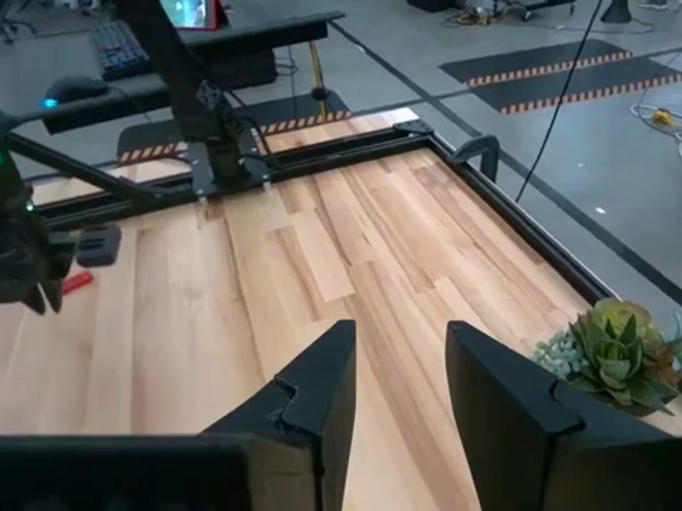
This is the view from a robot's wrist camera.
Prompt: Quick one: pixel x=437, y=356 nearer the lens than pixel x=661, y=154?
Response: yes

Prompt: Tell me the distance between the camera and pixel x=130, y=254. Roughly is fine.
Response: 695 mm

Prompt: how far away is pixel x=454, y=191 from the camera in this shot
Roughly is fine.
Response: 749 mm

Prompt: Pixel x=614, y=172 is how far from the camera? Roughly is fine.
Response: 2381 mm

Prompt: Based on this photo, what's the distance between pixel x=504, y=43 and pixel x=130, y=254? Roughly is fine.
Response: 4282 mm

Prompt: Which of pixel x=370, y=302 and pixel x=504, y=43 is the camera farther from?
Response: pixel x=504, y=43

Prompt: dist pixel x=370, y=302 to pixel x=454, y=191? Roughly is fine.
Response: 282 mm

